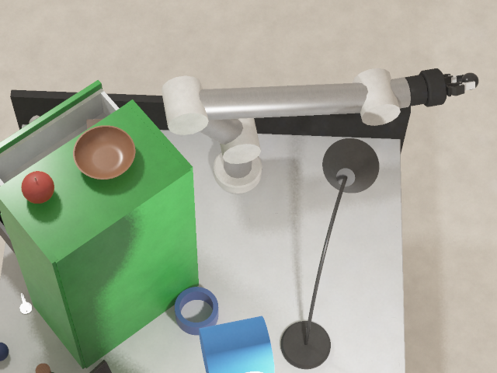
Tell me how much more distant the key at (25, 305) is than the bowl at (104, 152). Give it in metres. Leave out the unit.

0.45

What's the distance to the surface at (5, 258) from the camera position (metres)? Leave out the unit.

2.96

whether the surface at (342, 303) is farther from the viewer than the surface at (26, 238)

Yes.

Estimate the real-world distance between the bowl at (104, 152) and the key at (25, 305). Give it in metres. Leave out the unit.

0.61

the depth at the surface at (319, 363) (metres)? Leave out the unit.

2.84

